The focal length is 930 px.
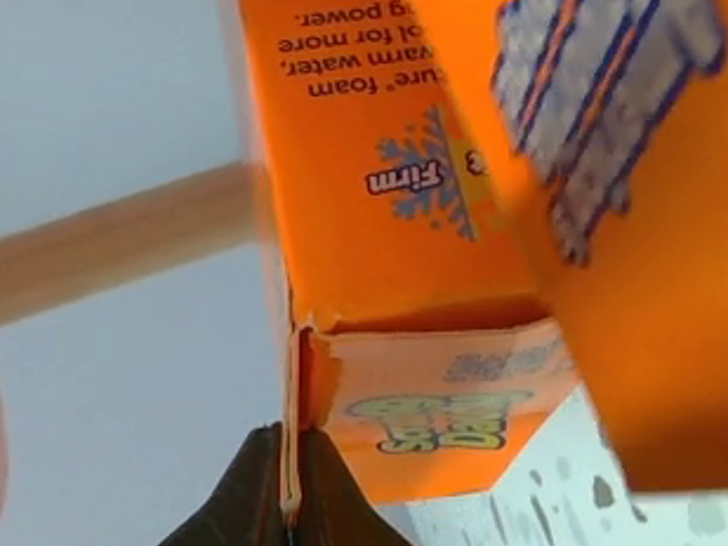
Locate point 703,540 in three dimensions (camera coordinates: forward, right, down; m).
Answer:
(0.238, 0.086, 0.068)

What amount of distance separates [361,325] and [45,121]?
0.492 m

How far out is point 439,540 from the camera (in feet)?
2.010

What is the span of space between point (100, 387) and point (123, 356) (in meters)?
0.032

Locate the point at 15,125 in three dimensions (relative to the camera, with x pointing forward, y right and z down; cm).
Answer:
(54.4, -20.7, -8.7)

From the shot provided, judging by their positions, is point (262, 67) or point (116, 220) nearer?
point (262, 67)

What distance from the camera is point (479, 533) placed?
488mm

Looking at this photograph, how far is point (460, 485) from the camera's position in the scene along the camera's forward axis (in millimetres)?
178

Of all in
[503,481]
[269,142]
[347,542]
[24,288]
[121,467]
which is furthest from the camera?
[121,467]

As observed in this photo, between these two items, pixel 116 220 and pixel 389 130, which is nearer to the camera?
pixel 389 130

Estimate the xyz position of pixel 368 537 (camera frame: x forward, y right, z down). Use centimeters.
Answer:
(9.7, 0.0, 2.8)

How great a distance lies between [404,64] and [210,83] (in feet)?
1.601

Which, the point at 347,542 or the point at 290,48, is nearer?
the point at 347,542

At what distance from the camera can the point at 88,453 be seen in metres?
0.731

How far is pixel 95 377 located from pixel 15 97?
29.7 centimetres

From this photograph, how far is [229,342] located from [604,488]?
509 mm

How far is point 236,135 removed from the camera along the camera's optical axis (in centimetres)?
68.2

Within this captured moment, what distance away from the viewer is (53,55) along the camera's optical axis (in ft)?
1.612

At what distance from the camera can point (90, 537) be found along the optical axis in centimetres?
71.5

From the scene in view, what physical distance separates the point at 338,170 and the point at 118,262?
22.2 centimetres

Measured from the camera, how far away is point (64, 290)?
32.0 centimetres

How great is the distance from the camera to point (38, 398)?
737mm

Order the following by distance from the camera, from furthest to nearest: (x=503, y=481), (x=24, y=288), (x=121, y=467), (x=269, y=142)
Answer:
(x=121, y=467)
(x=503, y=481)
(x=24, y=288)
(x=269, y=142)
